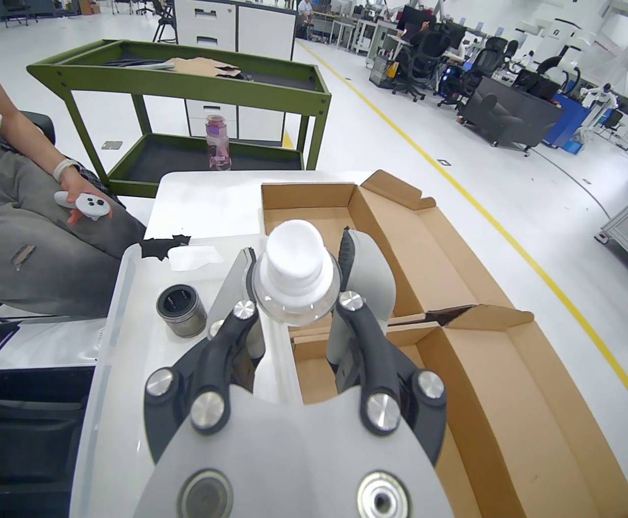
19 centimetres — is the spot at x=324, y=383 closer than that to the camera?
nope

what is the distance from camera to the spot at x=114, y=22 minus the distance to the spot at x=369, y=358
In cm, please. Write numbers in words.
three hundred eighty-six centimetres

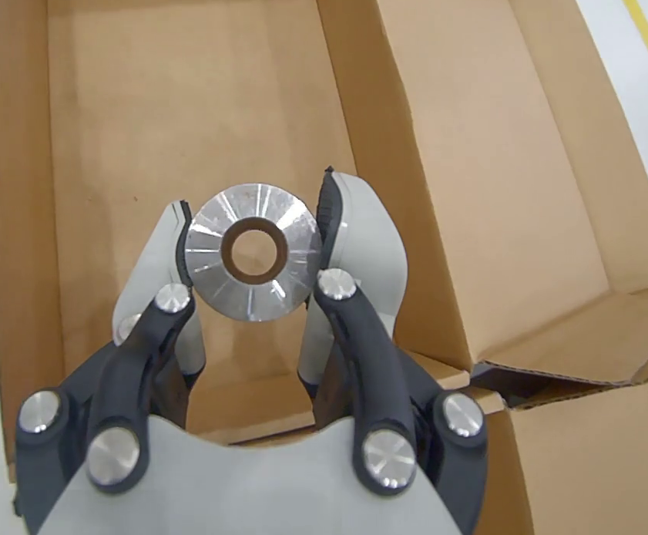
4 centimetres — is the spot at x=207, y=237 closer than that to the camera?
nope

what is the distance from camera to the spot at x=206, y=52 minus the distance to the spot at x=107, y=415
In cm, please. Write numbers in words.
seventeen centimetres

